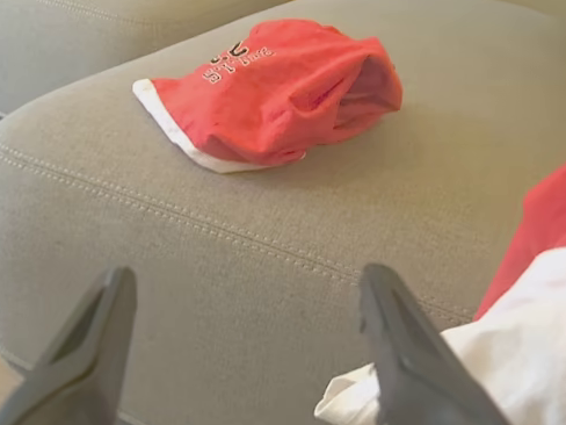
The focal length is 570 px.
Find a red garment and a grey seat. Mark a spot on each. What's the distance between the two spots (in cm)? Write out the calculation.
Red garment: at (296, 89), depth ≈ 40.3 cm
Grey seat: at (249, 246), depth ≈ 40.3 cm
Difference across the image ≈ 11.7 cm
Depth difference = 40.3 − 40.3 = 0.0 cm
Distance = √(difference across the image² + depth difference²) = √(11.7² + 0.0²) = 11.7 cm
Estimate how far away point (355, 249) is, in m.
0.389
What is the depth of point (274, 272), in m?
0.398
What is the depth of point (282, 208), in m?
0.412
